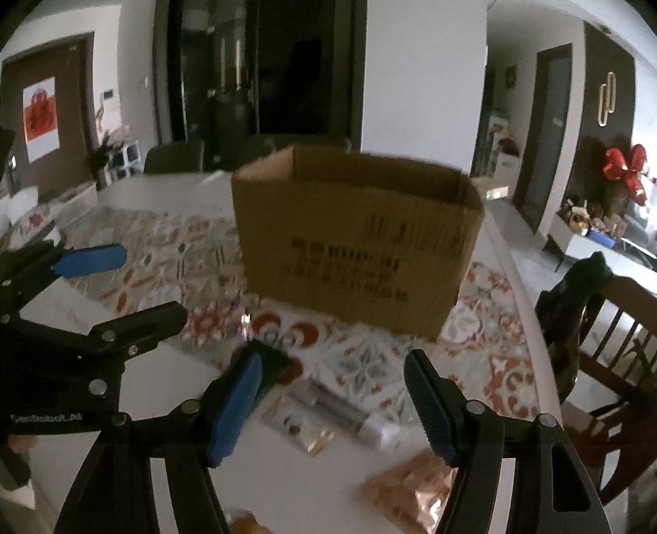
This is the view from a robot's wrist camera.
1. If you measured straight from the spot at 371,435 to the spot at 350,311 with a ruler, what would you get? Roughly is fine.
14cm
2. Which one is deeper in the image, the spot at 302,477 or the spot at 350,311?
The spot at 350,311
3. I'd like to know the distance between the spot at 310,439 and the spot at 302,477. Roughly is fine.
3cm
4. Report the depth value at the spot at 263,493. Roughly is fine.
14cm
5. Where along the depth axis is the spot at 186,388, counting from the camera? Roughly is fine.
21cm
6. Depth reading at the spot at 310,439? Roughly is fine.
18cm
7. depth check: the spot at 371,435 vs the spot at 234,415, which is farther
The spot at 371,435
